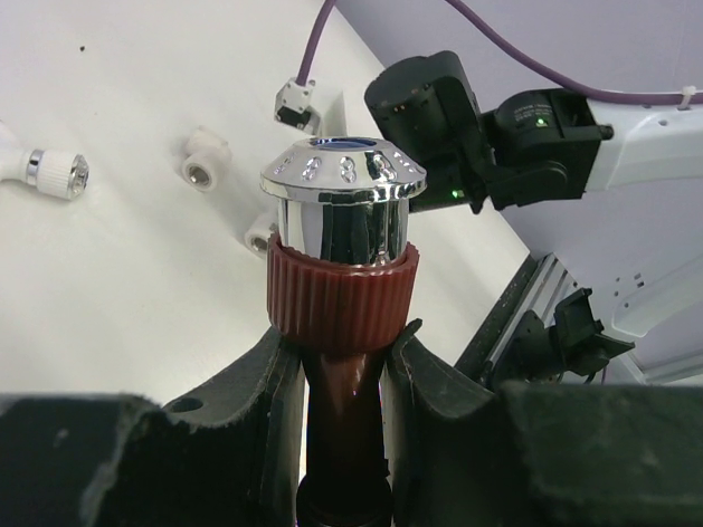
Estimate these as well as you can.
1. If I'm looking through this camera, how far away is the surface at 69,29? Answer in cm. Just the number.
44.6
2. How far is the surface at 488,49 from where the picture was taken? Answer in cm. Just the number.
75.5
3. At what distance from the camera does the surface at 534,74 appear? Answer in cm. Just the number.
73.1
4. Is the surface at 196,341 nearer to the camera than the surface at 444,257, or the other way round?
surface at 196,341
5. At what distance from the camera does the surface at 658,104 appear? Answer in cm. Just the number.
31.2
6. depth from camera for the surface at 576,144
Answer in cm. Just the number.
30.0
